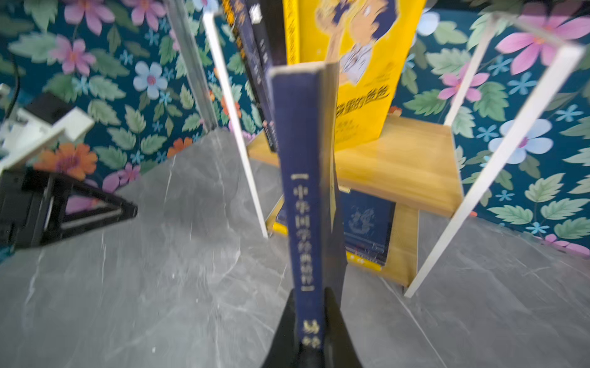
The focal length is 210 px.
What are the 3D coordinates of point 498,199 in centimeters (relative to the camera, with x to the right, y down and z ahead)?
(45.9, 3.3, 44.4)

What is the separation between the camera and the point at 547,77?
0.13 metres

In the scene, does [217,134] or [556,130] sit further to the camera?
[217,134]

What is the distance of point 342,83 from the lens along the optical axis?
9.35 inches

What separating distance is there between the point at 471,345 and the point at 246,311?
1.155 ft

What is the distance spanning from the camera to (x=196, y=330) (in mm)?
346

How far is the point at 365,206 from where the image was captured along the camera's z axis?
373mm

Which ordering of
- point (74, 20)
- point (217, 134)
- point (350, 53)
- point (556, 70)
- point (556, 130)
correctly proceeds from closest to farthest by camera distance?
point (556, 70)
point (350, 53)
point (556, 130)
point (74, 20)
point (217, 134)

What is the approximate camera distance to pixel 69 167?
0.54 meters

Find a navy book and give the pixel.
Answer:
[301, 192]

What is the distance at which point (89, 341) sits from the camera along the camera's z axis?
346 millimetres

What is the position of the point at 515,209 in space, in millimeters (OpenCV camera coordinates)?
(490, 53, 436)

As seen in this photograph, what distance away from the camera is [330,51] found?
20.7 cm

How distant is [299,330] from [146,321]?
406 mm

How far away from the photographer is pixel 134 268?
0.42 meters

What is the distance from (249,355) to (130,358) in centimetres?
17.0

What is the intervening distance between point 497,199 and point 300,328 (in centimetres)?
58.9

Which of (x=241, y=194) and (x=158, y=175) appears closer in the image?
(x=241, y=194)
